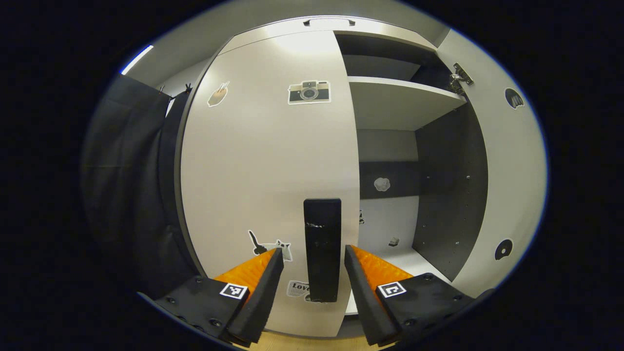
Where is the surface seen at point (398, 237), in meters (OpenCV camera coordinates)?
(0.251, 0.199, 0.373)

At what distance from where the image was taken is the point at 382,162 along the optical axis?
15.19 inches

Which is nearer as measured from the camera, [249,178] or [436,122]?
[249,178]

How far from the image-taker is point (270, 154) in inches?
6.14

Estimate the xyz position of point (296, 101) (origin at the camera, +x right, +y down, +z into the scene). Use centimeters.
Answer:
(-1.7, -9.6, 15.4)

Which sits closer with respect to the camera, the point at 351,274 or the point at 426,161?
the point at 351,274

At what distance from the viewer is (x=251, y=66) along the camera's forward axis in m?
0.170

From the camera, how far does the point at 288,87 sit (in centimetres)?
15.7

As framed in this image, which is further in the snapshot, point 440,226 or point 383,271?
point 440,226

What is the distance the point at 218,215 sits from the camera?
16.6cm

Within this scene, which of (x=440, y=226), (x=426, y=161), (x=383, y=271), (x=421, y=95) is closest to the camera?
(x=383, y=271)

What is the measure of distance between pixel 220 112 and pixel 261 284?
0.225m

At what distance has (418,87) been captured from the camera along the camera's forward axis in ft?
0.547

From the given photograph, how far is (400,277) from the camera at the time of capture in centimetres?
7.2

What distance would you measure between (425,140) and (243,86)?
43.5cm

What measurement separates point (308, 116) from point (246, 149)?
0.080 m

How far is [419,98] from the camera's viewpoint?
0.644ft

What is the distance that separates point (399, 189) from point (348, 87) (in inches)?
13.44

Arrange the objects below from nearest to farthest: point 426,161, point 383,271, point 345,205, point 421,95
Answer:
point 383,271 < point 345,205 < point 421,95 < point 426,161

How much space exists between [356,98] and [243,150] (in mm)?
213

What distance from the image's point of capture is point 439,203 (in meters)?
0.274

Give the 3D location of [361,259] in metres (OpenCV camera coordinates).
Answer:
(0.042, 0.078, 0.110)

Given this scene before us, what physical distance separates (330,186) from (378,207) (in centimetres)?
30.0
